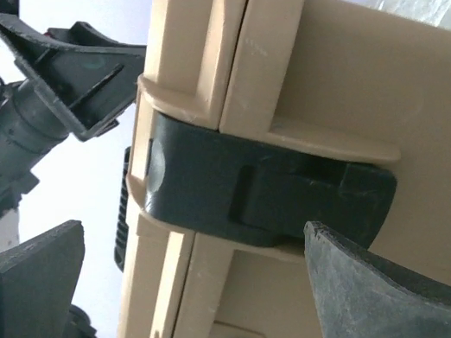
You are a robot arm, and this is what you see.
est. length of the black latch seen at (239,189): 106 mm
